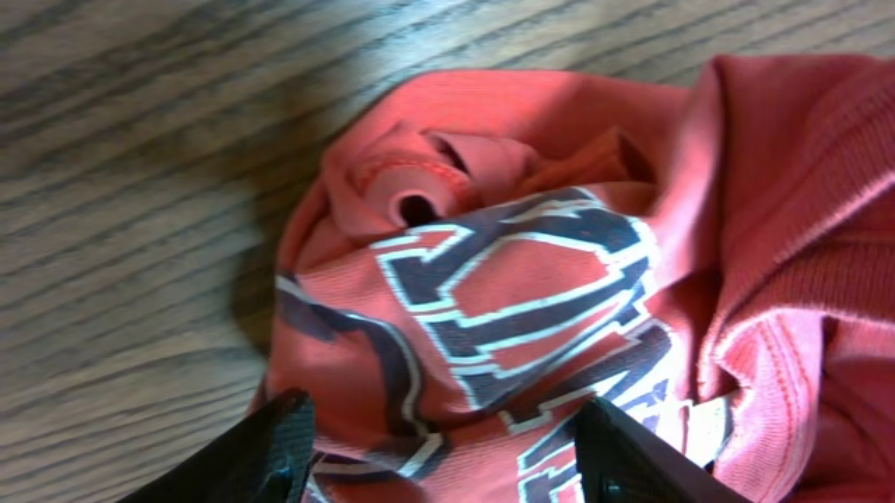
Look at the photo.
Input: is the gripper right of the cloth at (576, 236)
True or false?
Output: false
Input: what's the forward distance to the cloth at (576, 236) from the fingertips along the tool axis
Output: 0.9 cm along the approach axis.
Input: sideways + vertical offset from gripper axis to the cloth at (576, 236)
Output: Go 2.5 cm to the right and 3.7 cm up.
